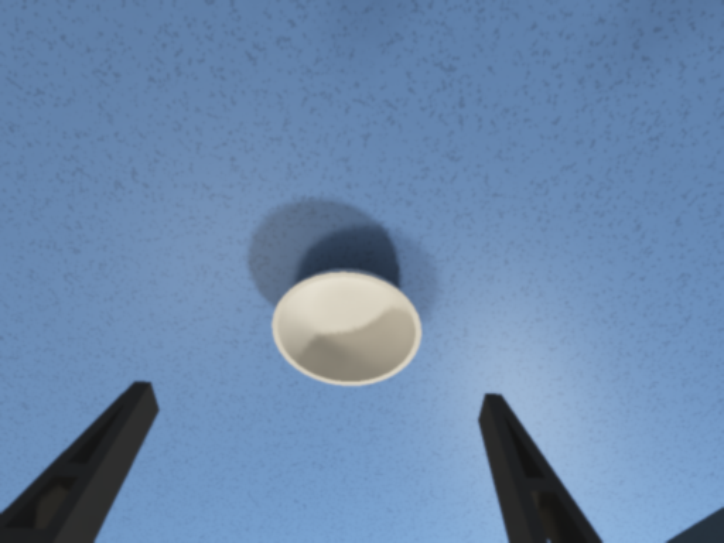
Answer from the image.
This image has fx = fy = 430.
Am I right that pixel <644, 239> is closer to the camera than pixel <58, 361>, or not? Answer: Yes
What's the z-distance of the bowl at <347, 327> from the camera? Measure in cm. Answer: 26.0
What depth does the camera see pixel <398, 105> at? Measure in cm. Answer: 19.2
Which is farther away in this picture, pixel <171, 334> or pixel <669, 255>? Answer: pixel <171, 334>
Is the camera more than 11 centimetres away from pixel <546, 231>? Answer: Yes
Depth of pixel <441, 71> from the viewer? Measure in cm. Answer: 18.4
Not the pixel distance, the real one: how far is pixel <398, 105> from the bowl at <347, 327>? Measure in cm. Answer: 12.9
